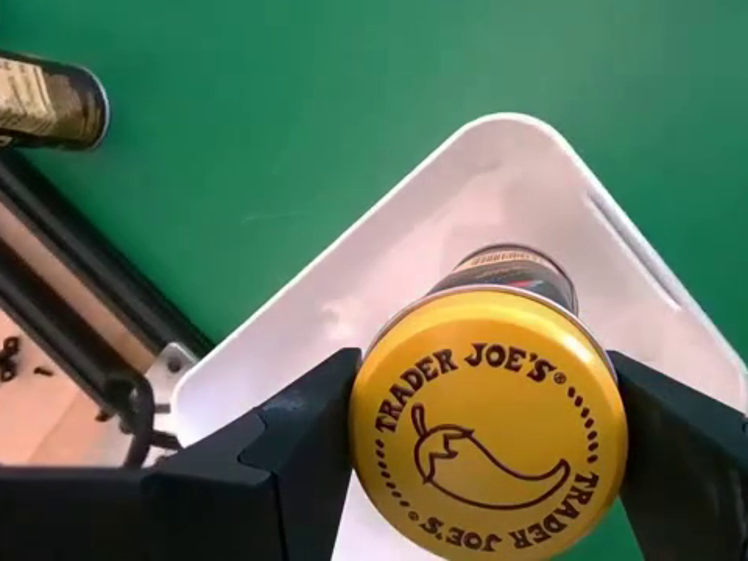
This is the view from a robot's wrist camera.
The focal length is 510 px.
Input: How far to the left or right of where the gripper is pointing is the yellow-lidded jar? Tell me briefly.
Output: From here, 0.1 centimetres right.
